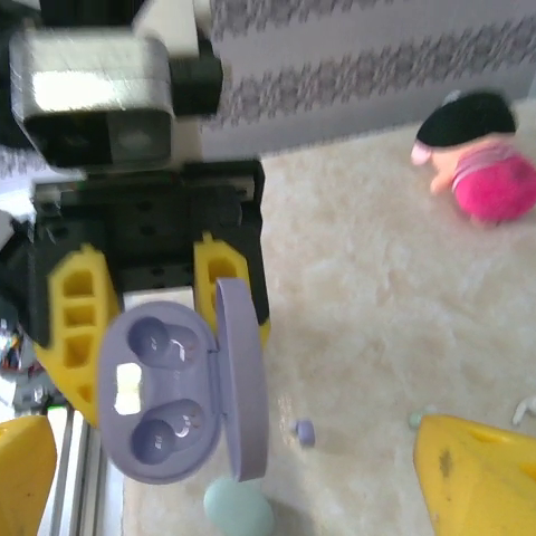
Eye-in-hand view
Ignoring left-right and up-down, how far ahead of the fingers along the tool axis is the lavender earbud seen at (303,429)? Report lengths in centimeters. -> Roughly 22.2 cm
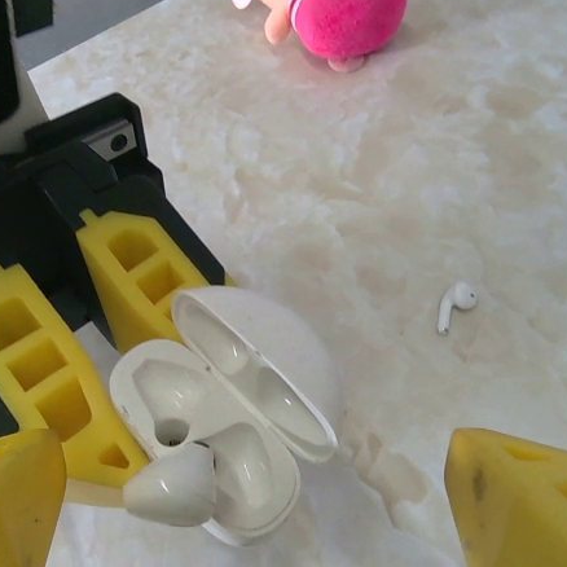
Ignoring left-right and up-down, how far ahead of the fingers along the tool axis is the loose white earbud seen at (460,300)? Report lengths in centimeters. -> Roughly 18.4 cm
